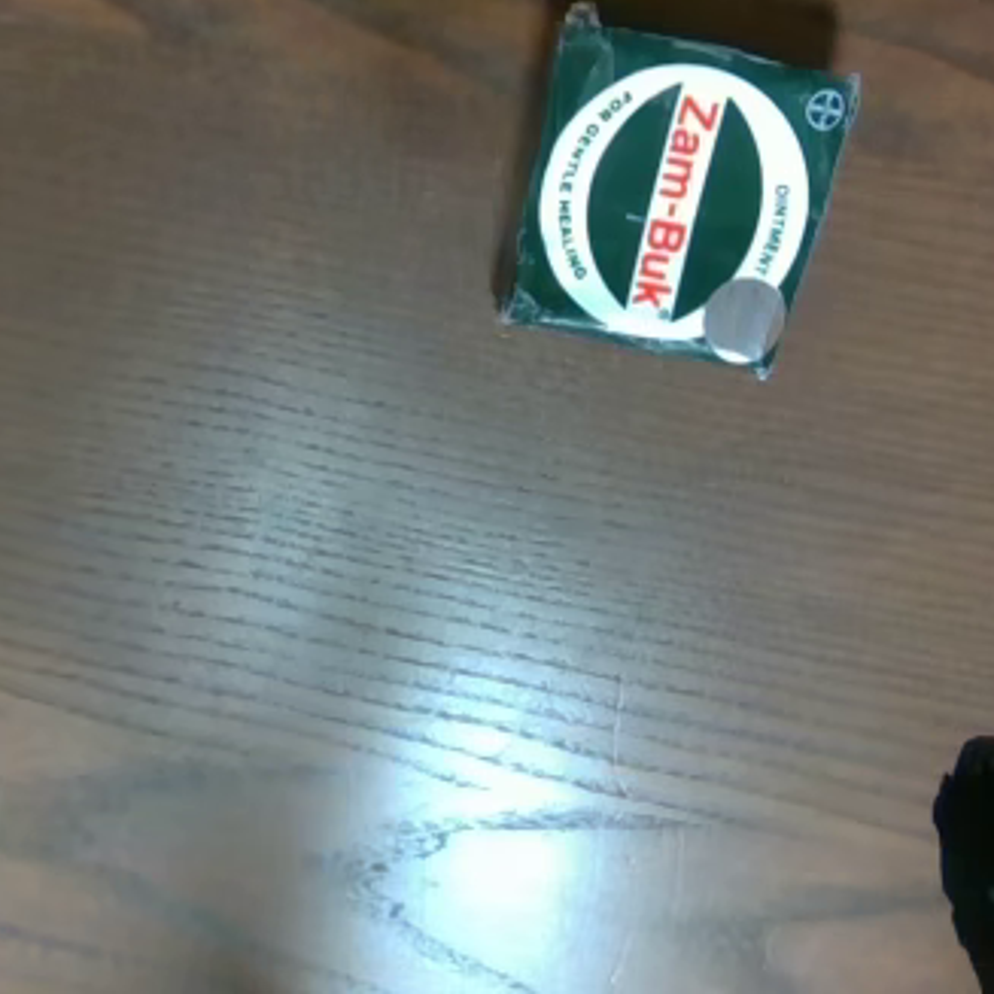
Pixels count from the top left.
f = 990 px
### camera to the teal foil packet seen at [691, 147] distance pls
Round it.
8 inches

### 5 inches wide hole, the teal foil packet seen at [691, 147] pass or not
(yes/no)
Yes

